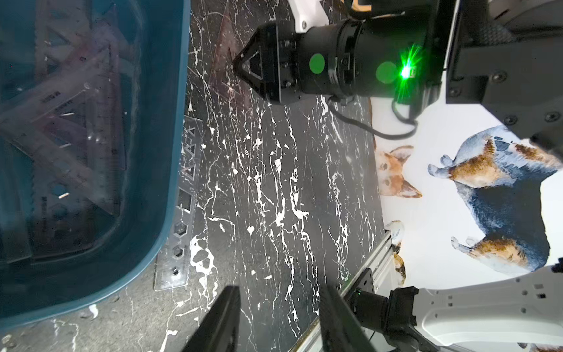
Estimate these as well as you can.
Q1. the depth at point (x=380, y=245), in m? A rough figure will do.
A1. 0.63 m

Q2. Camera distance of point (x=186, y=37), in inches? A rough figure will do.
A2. 7 in

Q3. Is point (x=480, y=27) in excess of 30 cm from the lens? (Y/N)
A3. N

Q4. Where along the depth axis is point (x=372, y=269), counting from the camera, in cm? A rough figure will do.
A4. 57 cm

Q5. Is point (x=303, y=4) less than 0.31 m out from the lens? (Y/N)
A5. Y

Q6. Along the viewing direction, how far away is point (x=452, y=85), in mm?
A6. 147 mm

